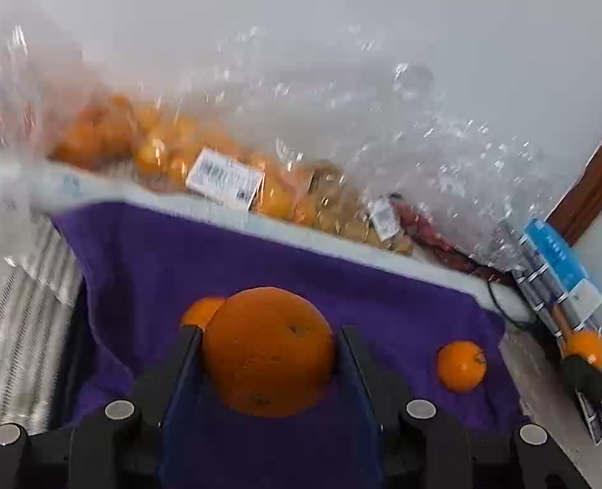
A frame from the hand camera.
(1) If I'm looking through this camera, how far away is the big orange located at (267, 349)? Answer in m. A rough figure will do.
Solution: 0.10 m
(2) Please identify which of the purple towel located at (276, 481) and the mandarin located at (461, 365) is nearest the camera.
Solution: the purple towel
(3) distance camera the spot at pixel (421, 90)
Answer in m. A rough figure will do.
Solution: 0.40 m
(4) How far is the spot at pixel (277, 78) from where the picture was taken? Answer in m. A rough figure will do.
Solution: 0.35 m
